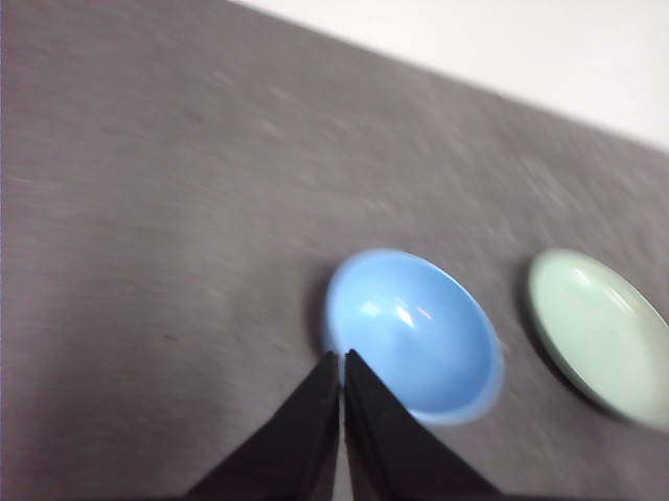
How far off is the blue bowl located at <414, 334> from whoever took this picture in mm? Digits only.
387
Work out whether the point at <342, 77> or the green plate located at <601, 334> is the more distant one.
point at <342, 77>
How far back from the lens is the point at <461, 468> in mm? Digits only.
73
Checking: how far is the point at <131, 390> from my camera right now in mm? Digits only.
285
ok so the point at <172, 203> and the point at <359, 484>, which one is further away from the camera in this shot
point at <172, 203>
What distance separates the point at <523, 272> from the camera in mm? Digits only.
528
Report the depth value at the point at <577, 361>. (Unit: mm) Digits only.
464
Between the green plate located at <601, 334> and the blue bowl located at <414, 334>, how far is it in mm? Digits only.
249
